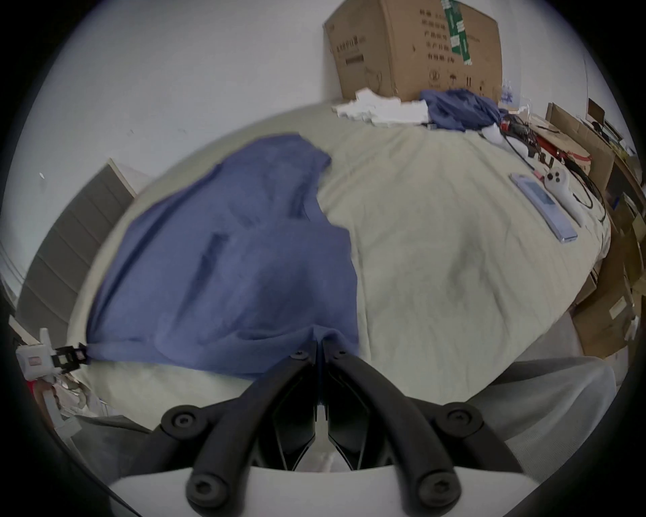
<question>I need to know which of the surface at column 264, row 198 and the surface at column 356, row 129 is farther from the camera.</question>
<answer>I'd go with the surface at column 356, row 129.</answer>
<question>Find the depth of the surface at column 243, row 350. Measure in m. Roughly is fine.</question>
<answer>Close to 0.13m.</answer>
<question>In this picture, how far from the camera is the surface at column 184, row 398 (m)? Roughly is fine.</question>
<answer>0.12m or so.</answer>
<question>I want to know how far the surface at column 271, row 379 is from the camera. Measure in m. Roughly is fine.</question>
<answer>The surface at column 271, row 379 sits about 0.07m away.</answer>
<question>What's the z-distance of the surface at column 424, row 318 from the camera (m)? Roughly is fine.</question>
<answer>I'd say 0.13m.</answer>
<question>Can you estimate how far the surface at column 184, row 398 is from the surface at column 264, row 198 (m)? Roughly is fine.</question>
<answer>That's roughly 0.27m.</answer>
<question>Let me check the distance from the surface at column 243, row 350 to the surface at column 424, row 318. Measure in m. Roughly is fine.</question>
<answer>roughly 0.14m</answer>
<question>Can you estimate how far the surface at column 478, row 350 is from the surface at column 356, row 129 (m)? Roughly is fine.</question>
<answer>Approximately 0.48m.</answer>
